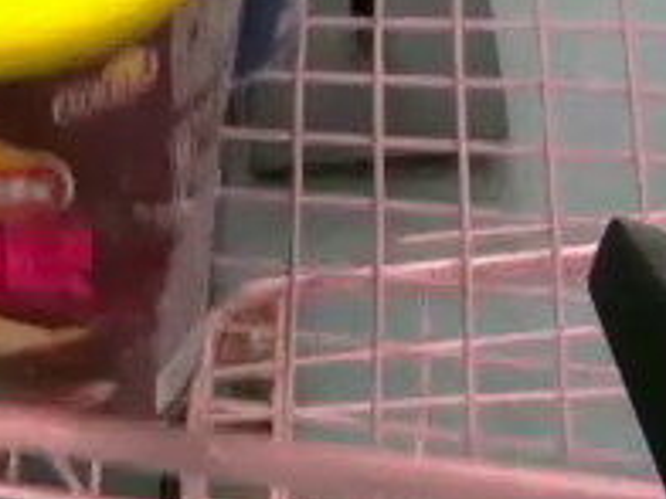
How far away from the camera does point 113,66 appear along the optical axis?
4.73 inches

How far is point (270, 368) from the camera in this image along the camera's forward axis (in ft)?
2.731

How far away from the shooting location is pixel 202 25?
0.126 metres

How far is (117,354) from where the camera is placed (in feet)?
0.673

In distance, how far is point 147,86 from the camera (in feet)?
0.423

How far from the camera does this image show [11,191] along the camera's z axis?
0.140m

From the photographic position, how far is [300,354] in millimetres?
903

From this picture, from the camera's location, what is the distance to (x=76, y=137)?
0.131 metres

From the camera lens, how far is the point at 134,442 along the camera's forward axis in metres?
0.193
